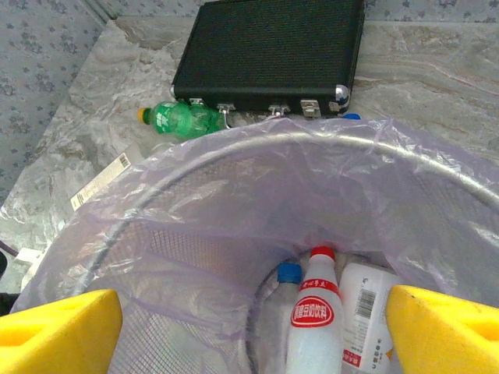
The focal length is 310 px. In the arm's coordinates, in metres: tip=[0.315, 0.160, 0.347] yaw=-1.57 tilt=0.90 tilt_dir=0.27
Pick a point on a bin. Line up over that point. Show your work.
Bin: pixel (185, 234)
Spot straight below the gripper: (329, 314)
Offset right in the image ≈ -0.077 m
Offset up in the image ≈ 0.050 m
Image right, in the arm's axes = (cos(yaw), sin(yaw)) = (cos(-1.57), sin(-1.57)) = (0.001, -1.000)
Image up, in the arm's axes = (-sin(yaw), cos(yaw)) = (1.000, 0.001)
Move = offset right * image right + offset up * image up = -0.077 * (0.001, -1.000) + 0.050 * (1.000, 0.001) = (0.050, 0.077) m
Target = tip + move = (0.315, 0.160) + (0.050, 0.077) = (0.365, 0.237) m
Distance to move = sqrt(0.050^2 + 0.077^2) = 0.092 m
Lined up to begin with (within 0.02 m)? 0.092 >= 0.02, so no
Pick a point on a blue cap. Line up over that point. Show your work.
Blue cap: pixel (288, 272)
Spot straight below the gripper: (329, 314)
Offset right in the image ≈ -0.051 m
Offset up in the image ≈ 0.051 m
Image right, in the arm's axes = (cos(yaw), sin(yaw)) = (cos(-1.57), sin(-1.57)) = (0.001, -1.000)
Image up, in the arm's axes = (-sin(yaw), cos(yaw)) = (1.000, 0.001)
Move = offset right * image right + offset up * image up = -0.051 * (0.001, -1.000) + 0.051 * (1.000, 0.001) = (0.051, 0.051) m
Target = tip + move = (0.315, 0.160) + (0.051, 0.051) = (0.366, 0.211) m
Distance to move = sqrt(0.051^2 + 0.051^2) = 0.072 m
Lined up to begin with (within 0.02 m)? 0.072 >= 0.02, so no
